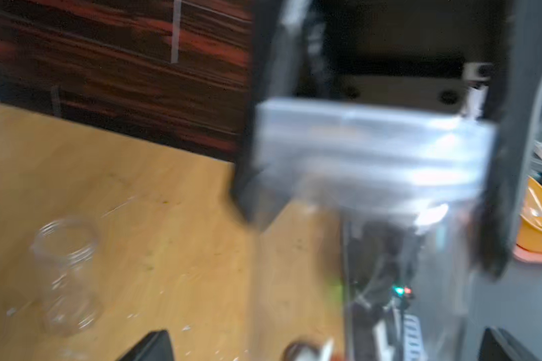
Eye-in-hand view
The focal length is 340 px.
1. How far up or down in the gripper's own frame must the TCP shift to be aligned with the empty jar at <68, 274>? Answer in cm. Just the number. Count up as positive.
-15.6
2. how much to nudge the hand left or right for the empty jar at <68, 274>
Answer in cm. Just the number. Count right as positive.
-24.6
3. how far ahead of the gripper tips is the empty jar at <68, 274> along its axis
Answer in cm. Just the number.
18.2
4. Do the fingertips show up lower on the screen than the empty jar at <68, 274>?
yes
